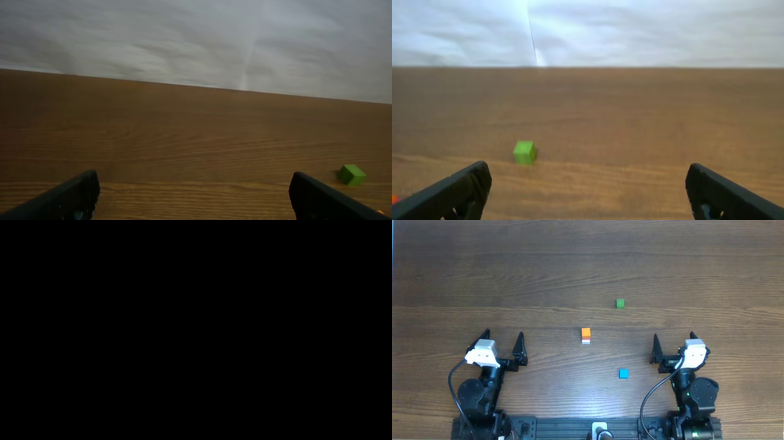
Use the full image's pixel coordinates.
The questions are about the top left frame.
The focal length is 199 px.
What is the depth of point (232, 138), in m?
0.434
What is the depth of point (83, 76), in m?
0.607
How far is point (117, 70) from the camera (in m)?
0.617
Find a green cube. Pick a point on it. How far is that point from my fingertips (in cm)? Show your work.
Where the fingertips would meet: at (192, 183), depth ≈ 9.6 cm
Green cube: at (352, 174), depth ≈ 35.0 cm
Forward = object depth - fingertip depth = 35.0 - 9.6 = 25.4 cm
Right of the fingertips ≈ 28.6 cm
Down from the fingertips ≈ 7.8 cm
Total distance = sqrt(forward^2 + right^2 + down^2) = sqrt(25.4^2 + 28.6^2 + 7.8^2) = 39.0 cm
